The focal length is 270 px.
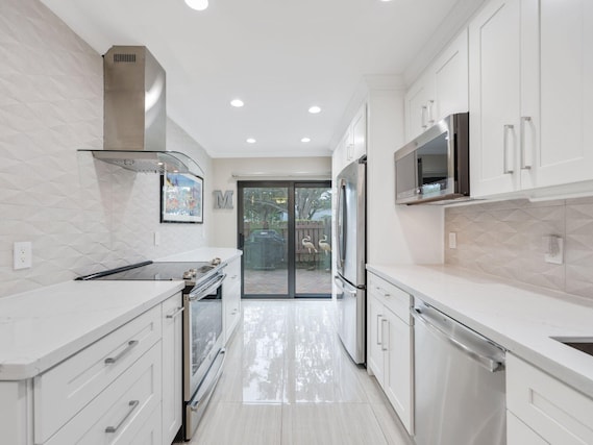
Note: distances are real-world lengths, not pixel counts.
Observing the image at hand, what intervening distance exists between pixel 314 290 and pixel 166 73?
148 inches

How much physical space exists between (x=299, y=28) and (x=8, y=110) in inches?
62.7

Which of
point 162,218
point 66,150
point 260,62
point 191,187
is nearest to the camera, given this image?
point 66,150

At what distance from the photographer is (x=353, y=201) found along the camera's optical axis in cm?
249

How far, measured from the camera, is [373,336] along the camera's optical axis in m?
2.20

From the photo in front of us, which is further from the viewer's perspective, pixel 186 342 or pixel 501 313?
pixel 186 342

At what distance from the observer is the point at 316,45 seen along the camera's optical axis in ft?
6.20

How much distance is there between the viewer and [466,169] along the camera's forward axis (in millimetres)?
1581

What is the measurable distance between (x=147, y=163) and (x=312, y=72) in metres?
1.46

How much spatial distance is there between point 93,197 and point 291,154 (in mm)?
3297

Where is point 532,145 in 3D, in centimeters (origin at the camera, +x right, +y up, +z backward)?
(95, 31, -116)

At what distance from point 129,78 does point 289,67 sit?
1154 mm

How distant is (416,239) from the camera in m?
2.34

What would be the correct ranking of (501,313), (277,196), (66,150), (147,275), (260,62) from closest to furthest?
(501,313), (66,150), (147,275), (260,62), (277,196)

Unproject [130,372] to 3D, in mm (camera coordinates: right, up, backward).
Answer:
(-668, -603, -1066)

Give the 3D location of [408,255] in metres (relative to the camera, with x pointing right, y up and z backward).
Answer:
(0.92, -0.28, -2.33)

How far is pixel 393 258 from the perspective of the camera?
2331 millimetres

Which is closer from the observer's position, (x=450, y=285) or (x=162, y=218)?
(x=450, y=285)

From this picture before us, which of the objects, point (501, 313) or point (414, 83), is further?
point (414, 83)

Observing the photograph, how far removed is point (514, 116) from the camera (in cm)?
125

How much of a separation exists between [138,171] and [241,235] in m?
2.64

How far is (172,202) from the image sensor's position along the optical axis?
2963 millimetres

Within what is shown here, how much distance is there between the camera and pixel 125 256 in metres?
2.03
